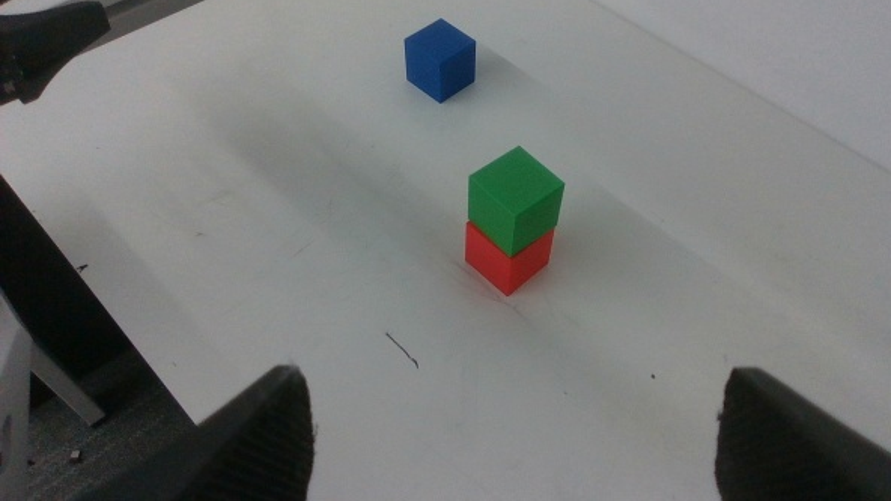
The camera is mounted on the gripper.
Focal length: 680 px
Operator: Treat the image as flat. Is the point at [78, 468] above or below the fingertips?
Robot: below
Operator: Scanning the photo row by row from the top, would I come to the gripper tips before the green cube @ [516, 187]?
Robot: no
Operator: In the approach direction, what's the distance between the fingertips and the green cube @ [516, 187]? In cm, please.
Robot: 36.1cm
